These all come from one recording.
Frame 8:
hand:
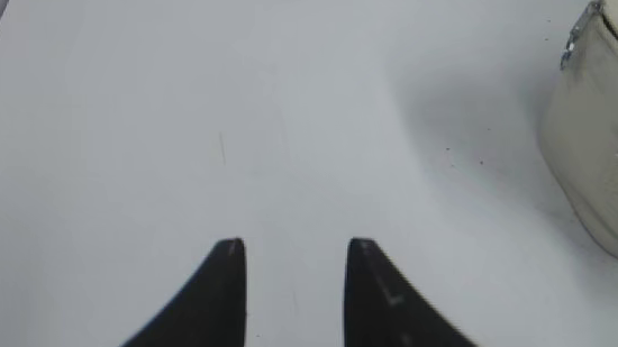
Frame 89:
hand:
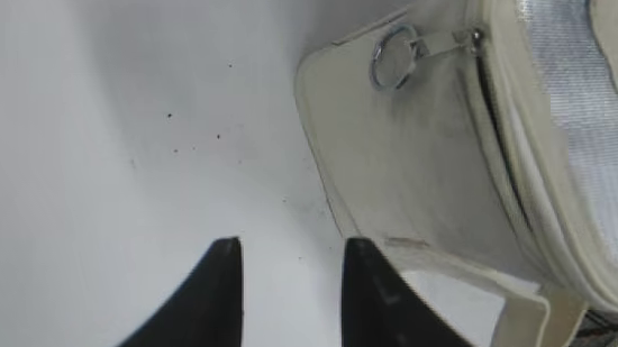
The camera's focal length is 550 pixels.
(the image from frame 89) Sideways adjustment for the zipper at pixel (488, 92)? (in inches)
2.7in to the right
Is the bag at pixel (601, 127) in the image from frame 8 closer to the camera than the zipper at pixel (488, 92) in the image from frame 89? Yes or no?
no
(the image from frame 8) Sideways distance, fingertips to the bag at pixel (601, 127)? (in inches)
7.9in to the right
